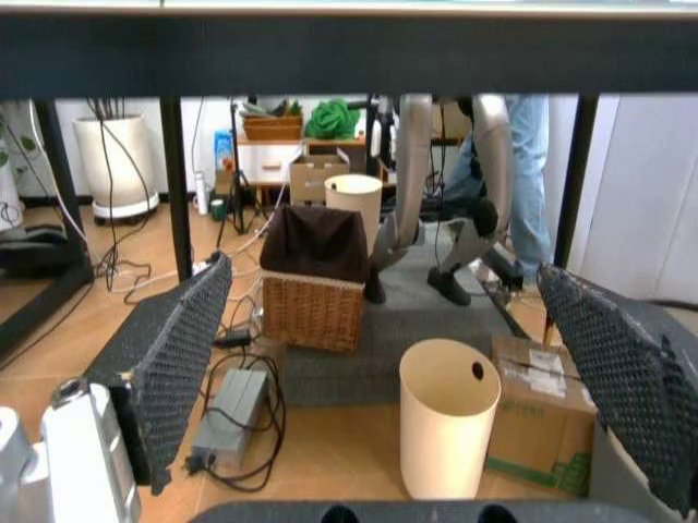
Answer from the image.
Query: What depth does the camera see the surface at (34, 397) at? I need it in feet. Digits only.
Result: 3.7
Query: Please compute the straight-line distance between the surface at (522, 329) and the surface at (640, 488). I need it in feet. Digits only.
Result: 2.3
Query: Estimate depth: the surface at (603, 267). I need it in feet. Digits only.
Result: 5.2
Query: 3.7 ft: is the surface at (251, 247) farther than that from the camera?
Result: Yes.
